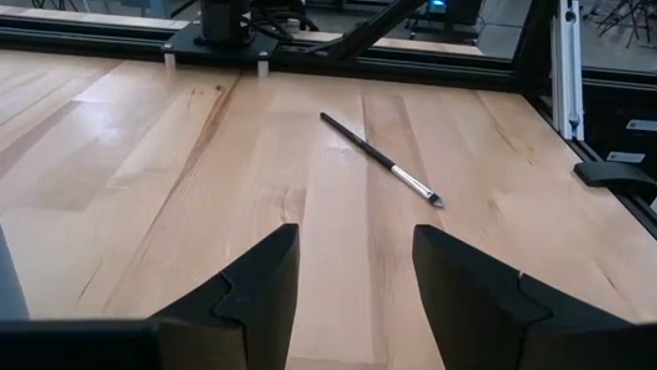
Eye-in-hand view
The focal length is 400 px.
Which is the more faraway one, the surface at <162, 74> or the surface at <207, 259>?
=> the surface at <162, 74>
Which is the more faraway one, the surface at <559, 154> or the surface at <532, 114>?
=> the surface at <532, 114>
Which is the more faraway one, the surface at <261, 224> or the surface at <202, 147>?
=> the surface at <202, 147>
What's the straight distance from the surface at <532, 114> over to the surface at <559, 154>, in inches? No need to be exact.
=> about 3 inches
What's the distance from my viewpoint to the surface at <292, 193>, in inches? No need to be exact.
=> about 11 inches
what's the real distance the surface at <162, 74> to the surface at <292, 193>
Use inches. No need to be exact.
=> about 10 inches
